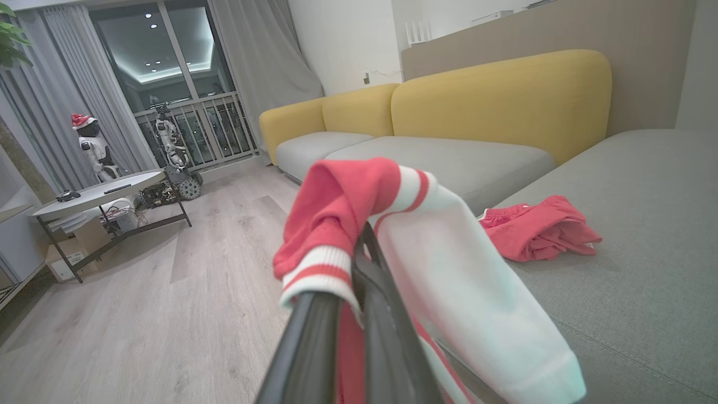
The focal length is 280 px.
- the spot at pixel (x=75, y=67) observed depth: 8.7ft.
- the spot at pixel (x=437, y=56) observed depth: 5.8ft.
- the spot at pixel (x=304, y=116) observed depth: 9.8ft.
